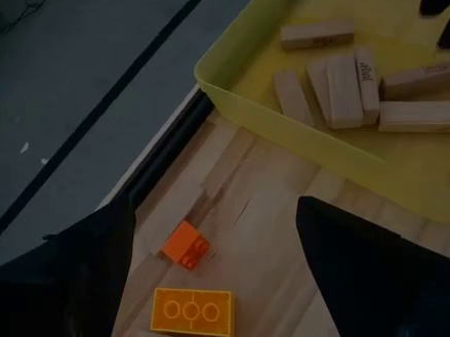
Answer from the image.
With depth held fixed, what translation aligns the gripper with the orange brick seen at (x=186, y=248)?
Left: 16 millimetres, then down: 112 millimetres.
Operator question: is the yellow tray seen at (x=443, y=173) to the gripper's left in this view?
No.
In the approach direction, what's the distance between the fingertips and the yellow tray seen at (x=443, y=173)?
154 millimetres.
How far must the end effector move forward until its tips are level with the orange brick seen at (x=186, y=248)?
136 millimetres.
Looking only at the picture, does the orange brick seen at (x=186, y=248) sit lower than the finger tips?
Yes.
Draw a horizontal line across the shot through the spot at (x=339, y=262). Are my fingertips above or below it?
Above.
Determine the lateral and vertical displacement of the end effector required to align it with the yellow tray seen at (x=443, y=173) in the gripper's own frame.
Right: 197 millimetres, then down: 52 millimetres.
